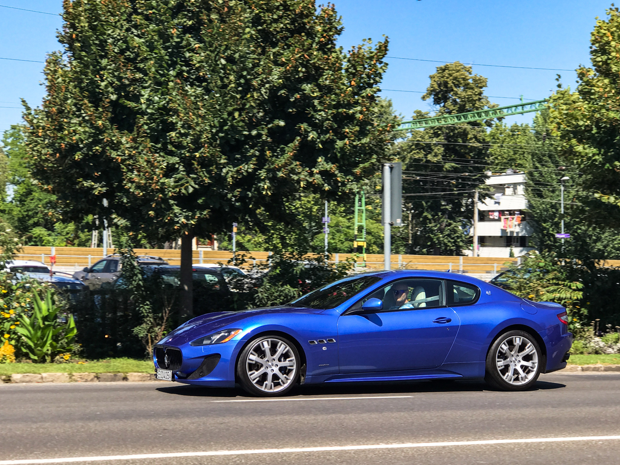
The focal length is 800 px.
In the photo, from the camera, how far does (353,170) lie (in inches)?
598

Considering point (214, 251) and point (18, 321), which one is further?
point (214, 251)

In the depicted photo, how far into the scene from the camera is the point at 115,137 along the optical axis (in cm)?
1353

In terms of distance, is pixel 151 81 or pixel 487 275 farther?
pixel 487 275

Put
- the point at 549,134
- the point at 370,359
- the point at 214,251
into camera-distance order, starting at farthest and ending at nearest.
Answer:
the point at 549,134
the point at 214,251
the point at 370,359

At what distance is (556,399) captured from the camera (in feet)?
32.4

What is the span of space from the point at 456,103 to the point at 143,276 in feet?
198

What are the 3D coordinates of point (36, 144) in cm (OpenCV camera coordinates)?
(-492, -158, 1439)

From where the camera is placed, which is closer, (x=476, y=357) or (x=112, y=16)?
(x=476, y=357)

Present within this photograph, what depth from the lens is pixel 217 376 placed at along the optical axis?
928cm

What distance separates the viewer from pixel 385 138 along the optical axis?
51.0 ft

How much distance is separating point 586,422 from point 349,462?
3240 mm

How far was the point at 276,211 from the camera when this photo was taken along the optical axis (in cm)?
1555

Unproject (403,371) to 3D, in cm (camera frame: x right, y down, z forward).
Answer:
(117, 174, 990)

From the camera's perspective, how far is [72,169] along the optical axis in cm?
1426

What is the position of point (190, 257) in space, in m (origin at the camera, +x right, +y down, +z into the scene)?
(-2.32, 0.48, 15.51)

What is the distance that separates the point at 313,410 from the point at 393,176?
23.2 feet

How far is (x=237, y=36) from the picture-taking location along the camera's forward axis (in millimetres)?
13727

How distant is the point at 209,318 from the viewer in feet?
33.3

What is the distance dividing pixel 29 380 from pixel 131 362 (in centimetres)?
203

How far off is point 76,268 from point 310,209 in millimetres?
28664

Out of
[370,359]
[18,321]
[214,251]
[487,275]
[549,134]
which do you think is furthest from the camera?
[549,134]

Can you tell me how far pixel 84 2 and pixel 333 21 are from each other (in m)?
4.56
